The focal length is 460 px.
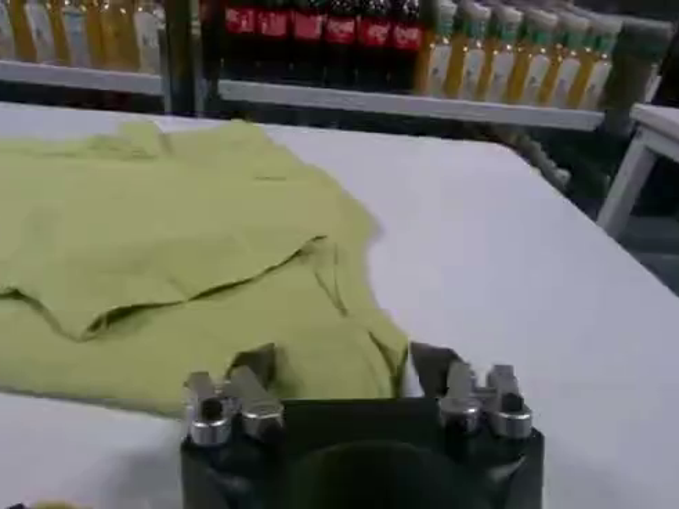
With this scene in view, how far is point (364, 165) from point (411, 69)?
66.6cm

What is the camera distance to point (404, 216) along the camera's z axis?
1.254 ft

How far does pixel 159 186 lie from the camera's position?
0.375 metres

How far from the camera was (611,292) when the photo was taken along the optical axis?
1.045 ft

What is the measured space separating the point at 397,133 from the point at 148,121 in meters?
0.887

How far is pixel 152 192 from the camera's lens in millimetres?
362

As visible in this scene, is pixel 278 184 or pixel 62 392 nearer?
pixel 62 392

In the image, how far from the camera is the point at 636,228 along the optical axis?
205.6 cm

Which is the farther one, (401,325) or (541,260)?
(541,260)

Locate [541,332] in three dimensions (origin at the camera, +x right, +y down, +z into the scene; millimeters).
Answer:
(120, 47, 272)

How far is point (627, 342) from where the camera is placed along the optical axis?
0.273 meters

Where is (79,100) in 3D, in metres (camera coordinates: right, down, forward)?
(-0.634, -0.375, 1.111)

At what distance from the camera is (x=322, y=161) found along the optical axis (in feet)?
1.526

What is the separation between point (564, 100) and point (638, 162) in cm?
23.0

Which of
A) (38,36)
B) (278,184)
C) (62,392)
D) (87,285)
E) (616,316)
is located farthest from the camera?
(38,36)

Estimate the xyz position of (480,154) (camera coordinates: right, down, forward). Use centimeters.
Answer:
(16.6, -11.7, 54.1)

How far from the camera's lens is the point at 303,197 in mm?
385

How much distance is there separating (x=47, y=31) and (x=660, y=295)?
1.145 m

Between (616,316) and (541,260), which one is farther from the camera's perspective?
(541,260)

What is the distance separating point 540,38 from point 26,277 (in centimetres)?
107.2

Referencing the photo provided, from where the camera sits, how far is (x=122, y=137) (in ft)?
1.475

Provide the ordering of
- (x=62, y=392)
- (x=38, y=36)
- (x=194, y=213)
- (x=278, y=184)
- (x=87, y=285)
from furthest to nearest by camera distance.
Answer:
1. (x=38, y=36)
2. (x=278, y=184)
3. (x=194, y=213)
4. (x=87, y=285)
5. (x=62, y=392)

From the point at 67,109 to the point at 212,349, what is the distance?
424mm
